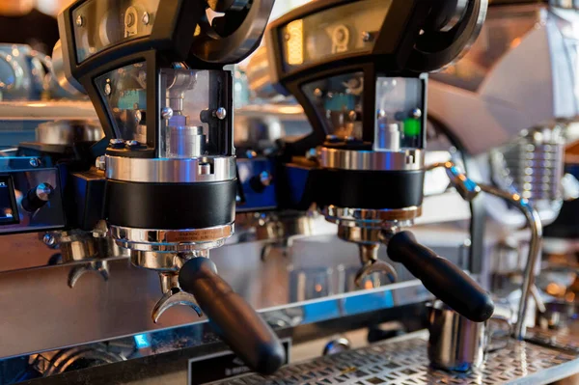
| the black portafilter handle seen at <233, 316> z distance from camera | 731 millimeters |
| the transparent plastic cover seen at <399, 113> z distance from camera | 948 millimeters |
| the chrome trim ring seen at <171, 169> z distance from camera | 789 millimeters |
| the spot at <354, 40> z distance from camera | 938 millimeters |
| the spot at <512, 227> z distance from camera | 1262 millimeters |
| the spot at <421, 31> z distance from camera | 915 millimeters |
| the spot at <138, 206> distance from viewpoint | 792 millimeters |
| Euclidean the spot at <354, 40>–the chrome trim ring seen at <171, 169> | 241 millimeters |
